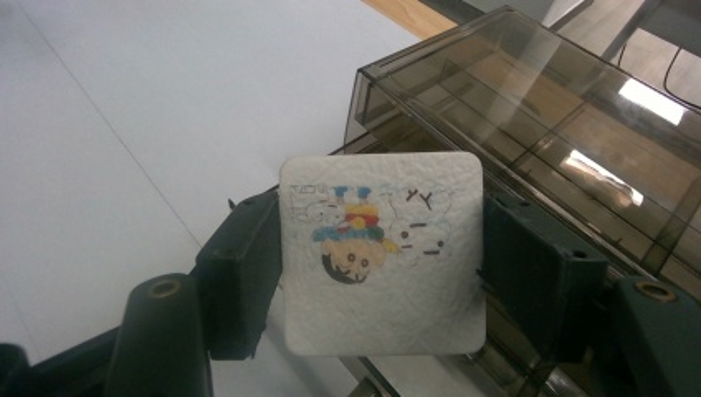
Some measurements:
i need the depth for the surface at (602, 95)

~7.7 inches

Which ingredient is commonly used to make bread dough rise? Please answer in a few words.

Yeast is commonly used.

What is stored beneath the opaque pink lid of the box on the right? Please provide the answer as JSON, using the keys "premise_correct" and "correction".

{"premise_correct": false, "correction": "The box on the right is not opaque pink; it is a see-through, smoky brown colour."}

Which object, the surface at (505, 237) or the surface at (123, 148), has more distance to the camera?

the surface at (123, 148)

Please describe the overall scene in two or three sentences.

A dark gripper holds a pale, rounded square item decorated with a cartoon figure, which appears upside down. Behind it are a pale, flat surface on the left and a translucent, brownish box with compartments on the right. Bright light reflects from the top of the box.

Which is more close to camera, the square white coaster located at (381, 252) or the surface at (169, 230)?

the square white coaster located at (381, 252)

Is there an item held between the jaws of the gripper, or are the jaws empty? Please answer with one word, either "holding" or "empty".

Holding

